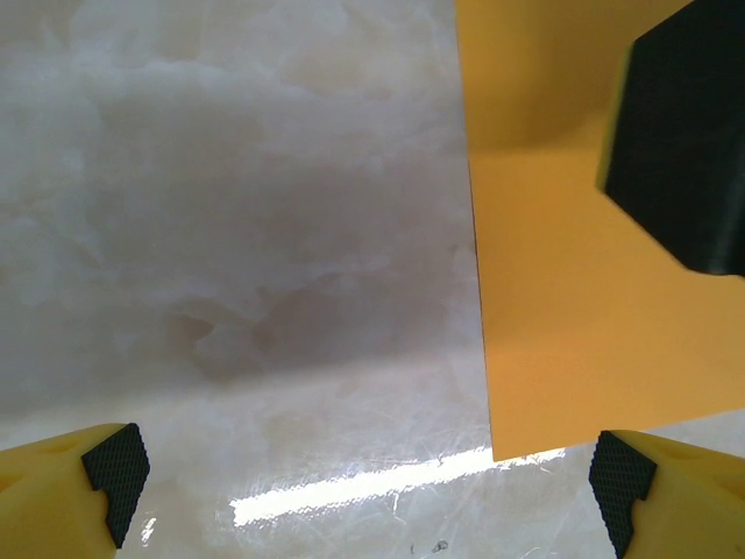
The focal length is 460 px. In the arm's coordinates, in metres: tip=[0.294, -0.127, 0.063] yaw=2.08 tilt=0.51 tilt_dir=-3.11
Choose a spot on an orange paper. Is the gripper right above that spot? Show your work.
Orange paper: at (607, 337)
Going straight down, the gripper lands at: (327, 390)
Offset right in the image ≈ 0.102 m
Offset up in the image ≈ 0.015 m
Image right, in the arm's axes = (cos(yaw), sin(yaw)) = (cos(2.08), sin(2.08)) = (-0.487, 0.873)
Image up, in the arm's axes = (-sin(yaw), cos(yaw)) = (-0.873, -0.487)
Move = offset right · image right + offset up · image up = 0.102 · (-0.487, 0.873) + 0.015 · (-0.873, -0.487) = (-0.063, 0.082) m
Target = tip + move = (0.294, -0.127) + (-0.063, 0.082) = (0.231, -0.045) m
Distance to move = √((-0.063)² + 0.082²) = 0.103 m
Lined up (within 0.02 m)? 0.103 ≥ 0.02, so no
